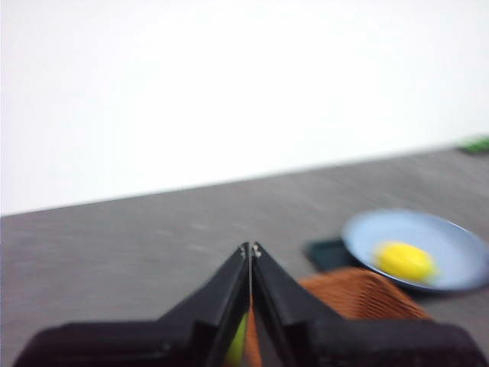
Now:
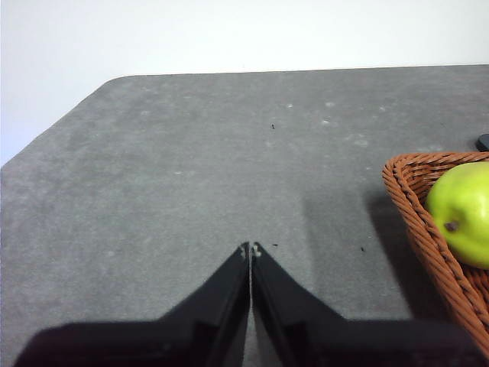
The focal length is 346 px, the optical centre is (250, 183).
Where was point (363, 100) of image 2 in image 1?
[225, 217]
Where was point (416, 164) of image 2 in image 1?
hidden
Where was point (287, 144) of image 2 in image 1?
[164, 278]
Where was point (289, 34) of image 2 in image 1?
[157, 163]
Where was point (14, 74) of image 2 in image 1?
out of view
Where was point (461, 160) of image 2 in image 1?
hidden
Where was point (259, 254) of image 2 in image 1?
on the gripper
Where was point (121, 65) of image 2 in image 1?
out of view
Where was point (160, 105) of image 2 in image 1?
[37, 251]
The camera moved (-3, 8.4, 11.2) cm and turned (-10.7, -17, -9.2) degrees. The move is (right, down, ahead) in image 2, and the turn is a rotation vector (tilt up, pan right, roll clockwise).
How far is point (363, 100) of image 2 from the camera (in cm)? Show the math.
In image 1: (225, 217)
Lens distortion: small
Without the rotation = (225, 217) rotated by (10.7, 17, 9.2) degrees = (329, 156)
Shift in y = 156 - 100 = 56 px
Pixels from centre = 156 - 183 = -27 px
Depth = (focal length · move down - pixels from centre · move ahead) / shift = (346 · 8.4 - (-27) · 11.2) / 56 = (2906.4 - (-302.4)) / 56 = 3208.8 / 56 = 57.3 cm
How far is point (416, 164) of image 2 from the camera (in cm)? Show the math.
In image 1: hidden, so can't triangulate
Estimated depth ≈ 28.9 cm
